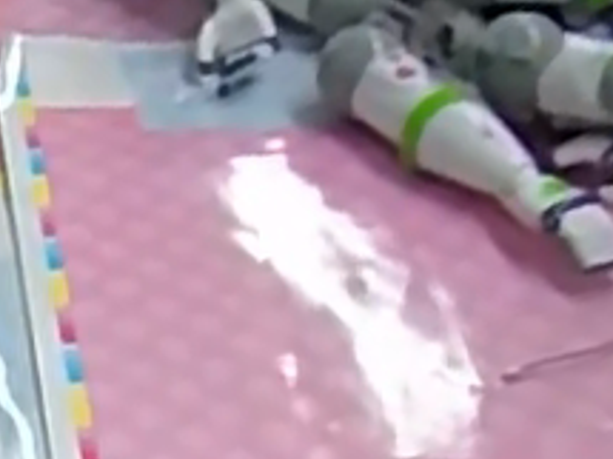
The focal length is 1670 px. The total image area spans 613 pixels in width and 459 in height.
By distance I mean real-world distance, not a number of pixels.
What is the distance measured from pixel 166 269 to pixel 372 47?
0.133m

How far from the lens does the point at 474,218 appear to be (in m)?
0.589

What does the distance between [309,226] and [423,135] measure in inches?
2.31

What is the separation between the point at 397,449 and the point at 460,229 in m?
0.118

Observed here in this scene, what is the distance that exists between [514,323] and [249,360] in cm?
8.8

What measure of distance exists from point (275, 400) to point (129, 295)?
6.9 cm

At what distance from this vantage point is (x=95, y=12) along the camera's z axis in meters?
0.712

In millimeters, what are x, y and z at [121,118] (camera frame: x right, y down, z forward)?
(-70, -42, 625)

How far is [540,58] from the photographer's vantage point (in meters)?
0.606

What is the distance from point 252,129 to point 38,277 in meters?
0.139

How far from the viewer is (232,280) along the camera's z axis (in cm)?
54.3

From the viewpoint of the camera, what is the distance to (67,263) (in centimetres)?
54.6

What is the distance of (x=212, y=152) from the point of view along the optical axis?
0.625 meters

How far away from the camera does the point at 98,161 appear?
1.958ft

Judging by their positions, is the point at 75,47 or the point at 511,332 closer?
the point at 511,332

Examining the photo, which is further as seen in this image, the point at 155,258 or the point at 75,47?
the point at 75,47

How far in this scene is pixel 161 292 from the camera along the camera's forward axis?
53.7cm

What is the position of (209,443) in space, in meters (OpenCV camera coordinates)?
(-0.028, 0.062, 0.480)

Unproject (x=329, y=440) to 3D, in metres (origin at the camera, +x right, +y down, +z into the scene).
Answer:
(0.006, 0.061, 0.488)

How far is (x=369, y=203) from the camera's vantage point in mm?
592
